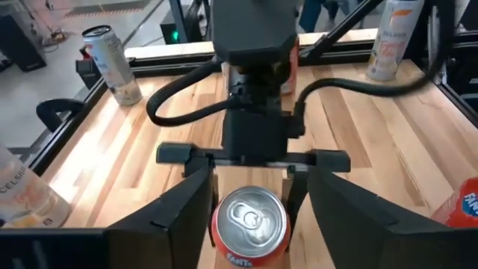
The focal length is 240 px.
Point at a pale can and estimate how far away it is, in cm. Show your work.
Pixel: (402, 10)
Edges: (377, 32), (407, 43)
Span in pixels = √((407 - 377)² + (43 - 32)²) = 32 px
Real span ≈ 5.7 cm
Distance = focal length × real span / span in pixels = 240 × 5.7 / 32 = 42.8 cm
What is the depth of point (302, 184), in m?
0.221
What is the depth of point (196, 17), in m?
1.978
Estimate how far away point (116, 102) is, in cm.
54.9
